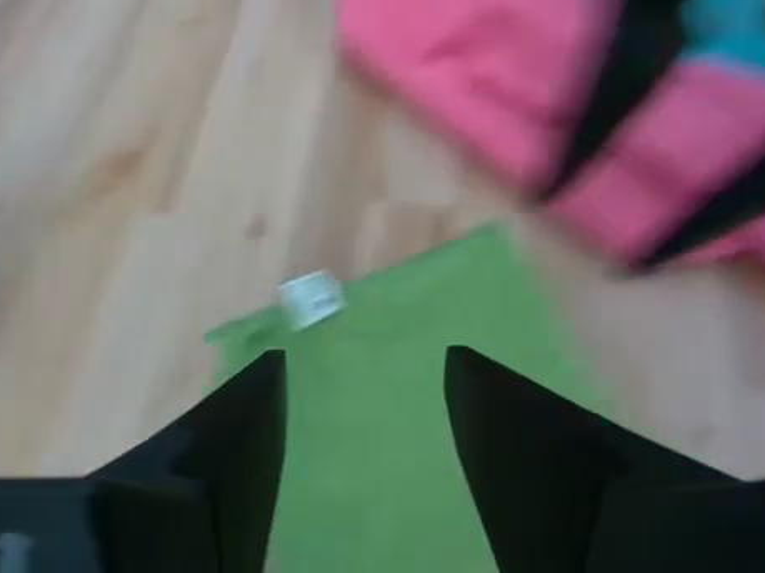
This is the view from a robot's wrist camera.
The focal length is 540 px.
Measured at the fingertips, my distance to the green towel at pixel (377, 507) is 0.148 m.
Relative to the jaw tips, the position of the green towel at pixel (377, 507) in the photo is lower.
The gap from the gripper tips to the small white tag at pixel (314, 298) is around 0.157 m.
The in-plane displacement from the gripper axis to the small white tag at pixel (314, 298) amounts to 0.010 m left and 0.045 m down.
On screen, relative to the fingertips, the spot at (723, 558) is lower.
